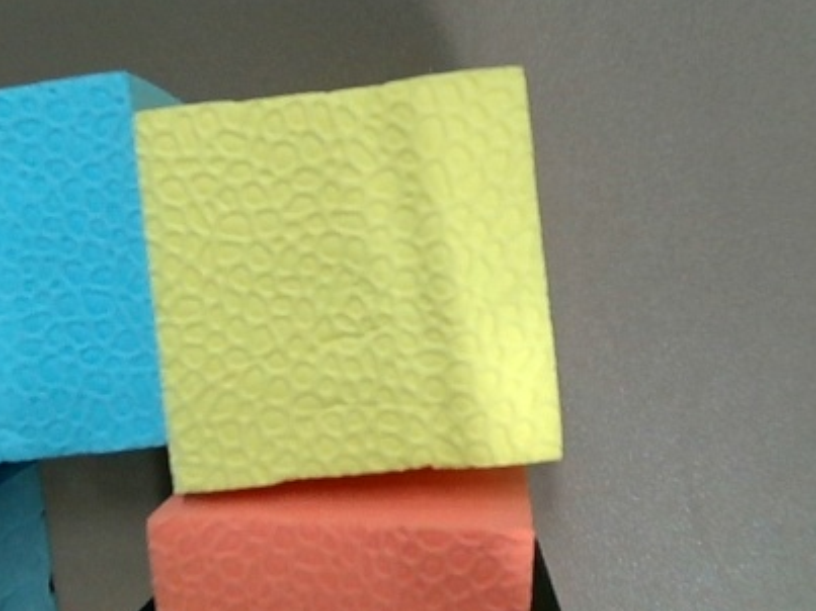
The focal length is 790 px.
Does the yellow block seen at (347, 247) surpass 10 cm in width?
no

